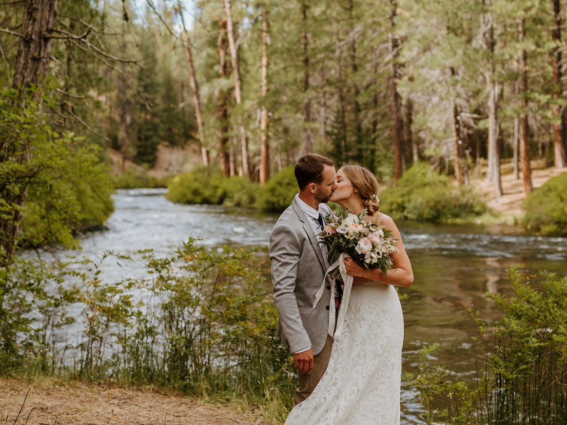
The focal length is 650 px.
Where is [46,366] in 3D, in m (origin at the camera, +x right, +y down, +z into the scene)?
(-2.60, 1.69, 7.42)

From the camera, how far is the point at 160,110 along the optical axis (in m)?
72.0

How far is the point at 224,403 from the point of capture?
663 cm

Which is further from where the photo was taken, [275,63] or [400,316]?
[275,63]

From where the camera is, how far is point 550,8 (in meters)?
26.3

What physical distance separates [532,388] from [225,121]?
36.0 meters

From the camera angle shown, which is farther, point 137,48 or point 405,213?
point 405,213

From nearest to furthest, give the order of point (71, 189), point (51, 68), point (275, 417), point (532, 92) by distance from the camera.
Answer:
point (275, 417)
point (71, 189)
point (51, 68)
point (532, 92)

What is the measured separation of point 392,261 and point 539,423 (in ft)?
8.49

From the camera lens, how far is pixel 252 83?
127 feet

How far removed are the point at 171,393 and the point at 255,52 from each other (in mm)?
32823

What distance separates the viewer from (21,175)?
6.96 meters

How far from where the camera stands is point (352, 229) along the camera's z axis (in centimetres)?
393

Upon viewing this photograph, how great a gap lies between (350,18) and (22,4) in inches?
1015

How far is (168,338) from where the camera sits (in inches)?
290

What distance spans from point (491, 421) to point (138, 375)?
12.3ft

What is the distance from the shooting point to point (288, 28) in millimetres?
36210

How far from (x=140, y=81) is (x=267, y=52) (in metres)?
14.7

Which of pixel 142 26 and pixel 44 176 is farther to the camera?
pixel 142 26

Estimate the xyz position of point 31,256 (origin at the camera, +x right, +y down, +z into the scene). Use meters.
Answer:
(-6.73, 1.18, 18.21)

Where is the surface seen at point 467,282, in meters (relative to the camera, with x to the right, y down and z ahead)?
(4.10, 1.57, 14.24)

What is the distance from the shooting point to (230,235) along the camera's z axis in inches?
900

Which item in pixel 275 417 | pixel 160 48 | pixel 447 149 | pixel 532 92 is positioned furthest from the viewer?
pixel 447 149
